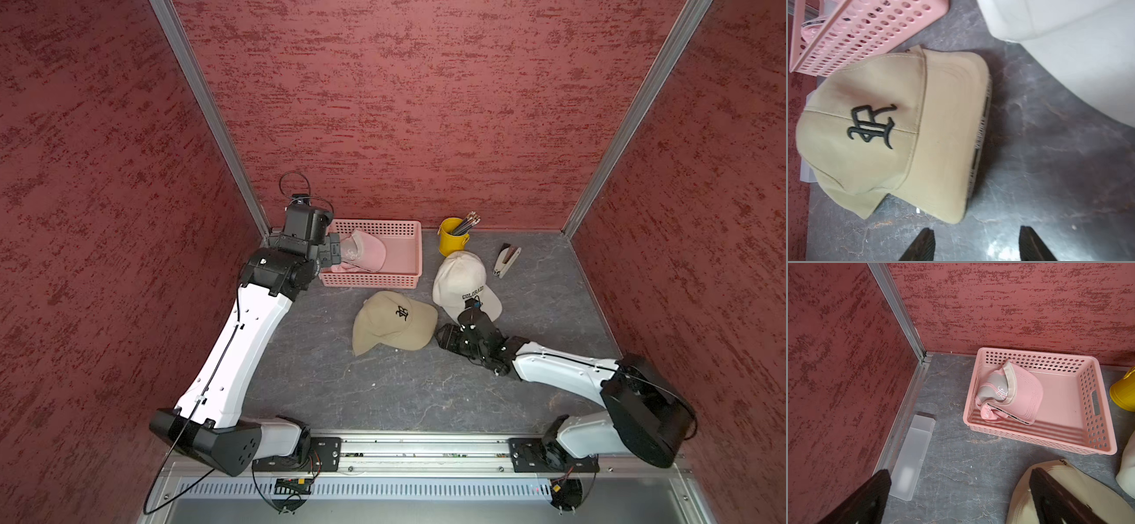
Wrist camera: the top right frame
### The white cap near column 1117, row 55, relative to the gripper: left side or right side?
right

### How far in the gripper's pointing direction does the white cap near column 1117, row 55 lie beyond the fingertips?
49mm

